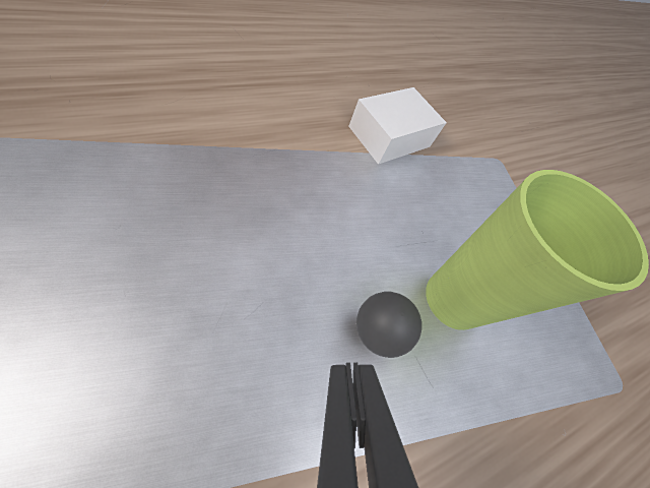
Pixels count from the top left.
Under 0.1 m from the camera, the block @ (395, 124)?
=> No.
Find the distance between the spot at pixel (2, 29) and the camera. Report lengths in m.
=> 0.268 m.
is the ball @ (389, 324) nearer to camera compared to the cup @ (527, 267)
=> No.
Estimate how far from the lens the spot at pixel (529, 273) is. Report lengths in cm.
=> 14.9 cm.
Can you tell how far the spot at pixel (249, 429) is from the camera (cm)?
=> 17.2 cm.
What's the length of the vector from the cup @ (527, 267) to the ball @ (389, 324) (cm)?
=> 7.4 cm.
